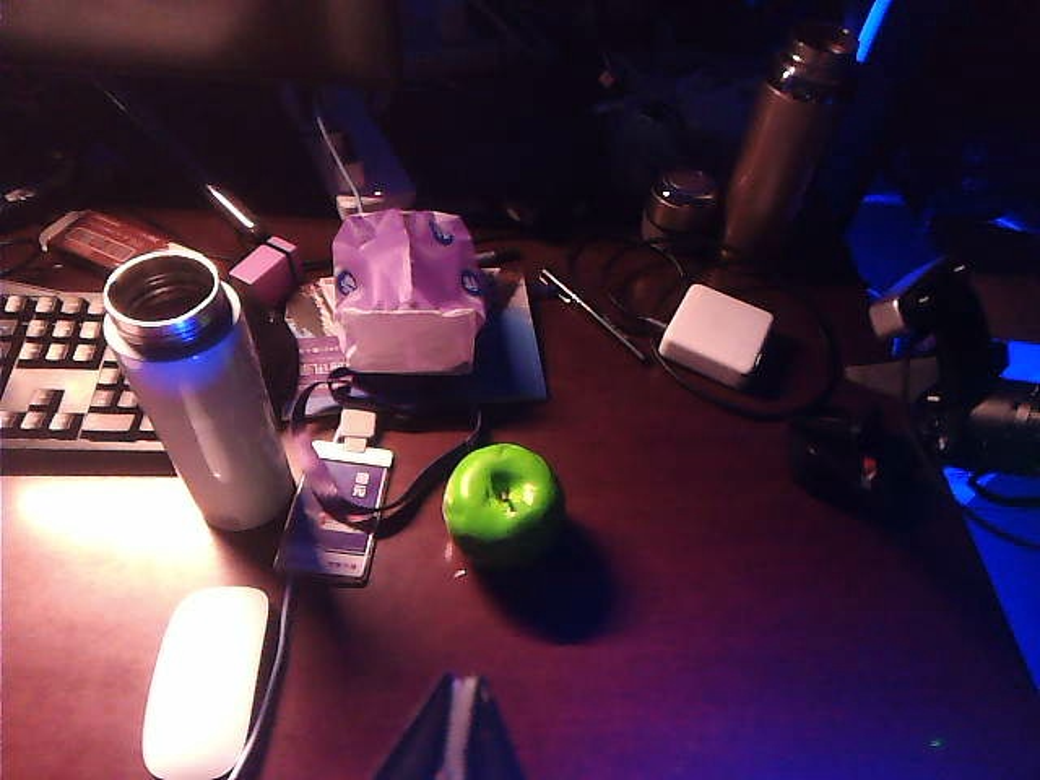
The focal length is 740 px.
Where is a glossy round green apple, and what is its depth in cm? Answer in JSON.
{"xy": [506, 499], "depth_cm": 47.2}
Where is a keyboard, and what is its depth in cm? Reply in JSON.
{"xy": [57, 382], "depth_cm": 54.6}
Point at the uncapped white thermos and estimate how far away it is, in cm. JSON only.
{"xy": [197, 392], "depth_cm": 39.7}
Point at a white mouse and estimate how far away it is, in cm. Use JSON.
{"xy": [203, 680], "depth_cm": 43.6}
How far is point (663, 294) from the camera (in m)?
0.70
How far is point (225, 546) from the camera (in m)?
0.50
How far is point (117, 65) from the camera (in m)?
0.62
